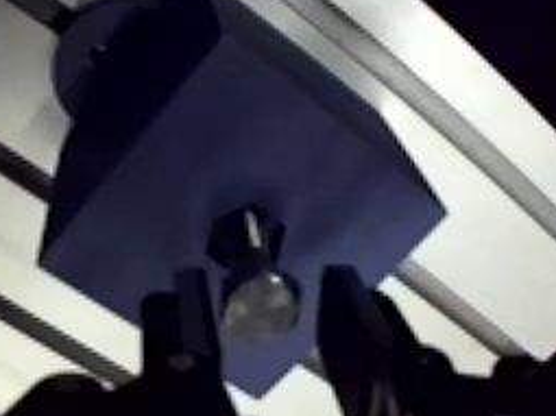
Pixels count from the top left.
The distance between the lens and the blue block at (x=245, y=149) is 0.195 m.
The distance between the lens and the spot at (x=282, y=40) is 0.242 m.
The distance between the lens and the spot at (x=101, y=229) is 0.198 m.
